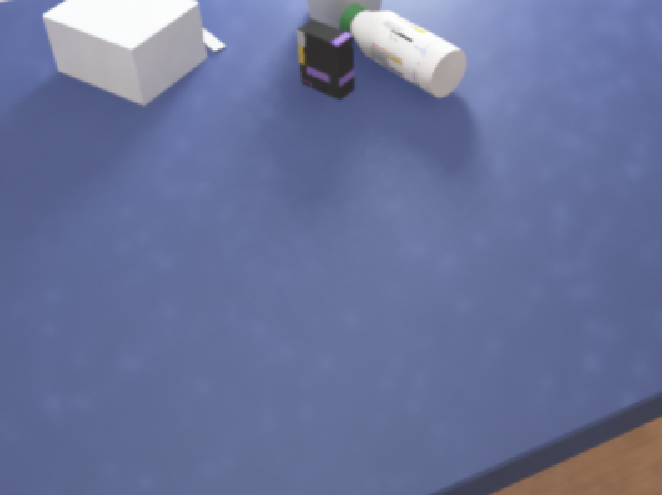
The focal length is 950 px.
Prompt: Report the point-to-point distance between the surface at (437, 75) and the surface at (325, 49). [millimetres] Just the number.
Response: 96

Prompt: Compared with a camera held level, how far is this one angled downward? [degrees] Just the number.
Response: 45

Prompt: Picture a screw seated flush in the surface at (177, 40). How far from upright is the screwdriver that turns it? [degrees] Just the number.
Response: 90

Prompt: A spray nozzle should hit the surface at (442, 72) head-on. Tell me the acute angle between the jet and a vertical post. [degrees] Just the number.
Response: 89

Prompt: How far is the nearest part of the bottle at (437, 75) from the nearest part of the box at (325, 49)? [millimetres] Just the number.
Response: 31

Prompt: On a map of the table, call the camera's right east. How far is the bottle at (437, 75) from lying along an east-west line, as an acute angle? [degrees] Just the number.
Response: 49

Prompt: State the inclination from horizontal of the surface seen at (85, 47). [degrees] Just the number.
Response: 90

